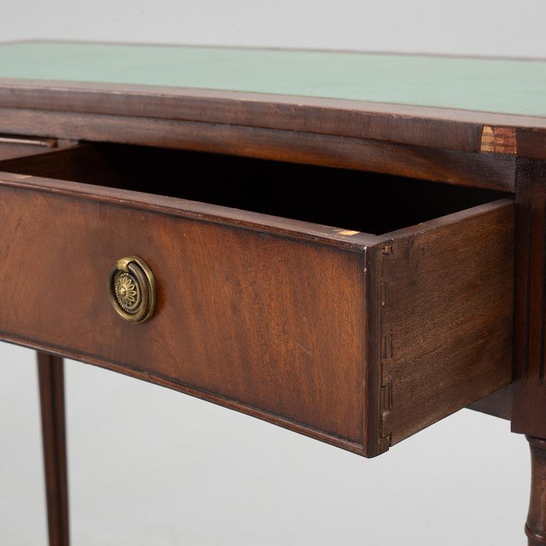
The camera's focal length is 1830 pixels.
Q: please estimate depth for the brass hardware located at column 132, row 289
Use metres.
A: approximately 1.238 metres
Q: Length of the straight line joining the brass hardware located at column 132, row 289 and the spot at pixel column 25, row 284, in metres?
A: approximately 0.114 metres
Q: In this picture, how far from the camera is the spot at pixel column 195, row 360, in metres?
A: approximately 1.218 metres
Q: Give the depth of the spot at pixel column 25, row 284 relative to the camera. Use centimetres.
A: approximately 131.6 centimetres
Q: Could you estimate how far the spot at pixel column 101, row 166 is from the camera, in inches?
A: approximately 57.4 inches
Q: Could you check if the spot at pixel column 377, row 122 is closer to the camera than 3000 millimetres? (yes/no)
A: yes
